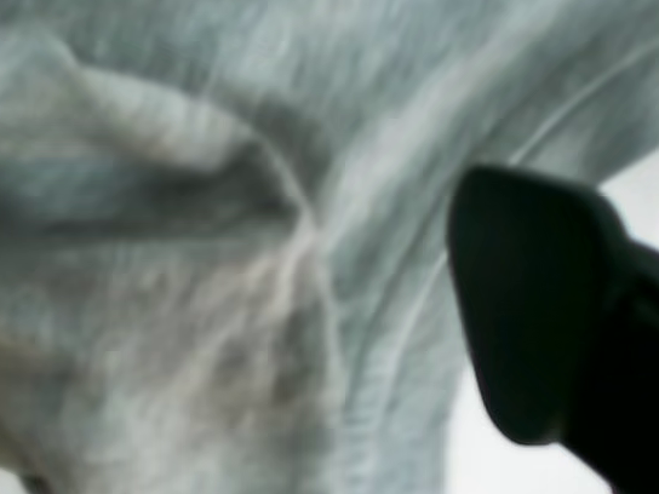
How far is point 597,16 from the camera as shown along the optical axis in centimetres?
15.8

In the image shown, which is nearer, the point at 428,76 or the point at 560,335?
the point at 560,335

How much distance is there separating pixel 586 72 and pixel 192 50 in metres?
0.09

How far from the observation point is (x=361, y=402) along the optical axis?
0.16 metres

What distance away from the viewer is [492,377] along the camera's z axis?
0.09 metres

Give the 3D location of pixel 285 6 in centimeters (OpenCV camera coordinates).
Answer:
(-0.9, -4.9, 13.6)

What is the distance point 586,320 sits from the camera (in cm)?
7.4

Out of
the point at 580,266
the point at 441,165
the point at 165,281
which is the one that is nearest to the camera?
the point at 580,266

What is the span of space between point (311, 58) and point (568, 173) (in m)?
0.06

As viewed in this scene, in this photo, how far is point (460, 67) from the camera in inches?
5.94

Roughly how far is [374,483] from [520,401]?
9.5 centimetres

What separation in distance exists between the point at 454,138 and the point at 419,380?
0.186 ft

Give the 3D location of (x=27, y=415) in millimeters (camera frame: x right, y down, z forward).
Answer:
(-52, 30, 108)

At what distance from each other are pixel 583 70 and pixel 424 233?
0.05 meters

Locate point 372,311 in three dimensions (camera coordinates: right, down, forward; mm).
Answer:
(9, 15, 157)

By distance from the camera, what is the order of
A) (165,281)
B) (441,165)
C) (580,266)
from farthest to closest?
(441,165) > (165,281) > (580,266)

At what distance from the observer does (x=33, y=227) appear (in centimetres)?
10.5

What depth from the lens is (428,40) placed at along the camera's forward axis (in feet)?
0.48

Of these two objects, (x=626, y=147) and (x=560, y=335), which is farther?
(x=626, y=147)

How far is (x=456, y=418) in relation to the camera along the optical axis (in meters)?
0.17

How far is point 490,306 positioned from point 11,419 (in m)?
0.08

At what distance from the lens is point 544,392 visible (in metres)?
0.08

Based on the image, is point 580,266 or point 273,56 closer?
point 580,266
